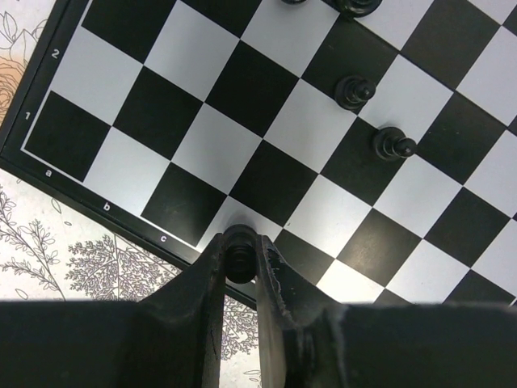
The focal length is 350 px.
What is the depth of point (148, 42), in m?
0.154
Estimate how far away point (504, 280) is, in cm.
18.1
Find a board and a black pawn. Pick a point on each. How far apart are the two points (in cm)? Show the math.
Board: pixel (177, 128), depth ≈ 16.3 cm
Black pawn: pixel (355, 89), depth ≈ 15.1 cm
Gap in the image plane ≈ 8.1 cm
Depth gap = 16.3 - 15.1 = 1.2 cm
Distance = √(gap in the image plane² + depth gap²) = √(8.1² + 1.2²) = 8.2 cm
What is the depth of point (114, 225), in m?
0.174
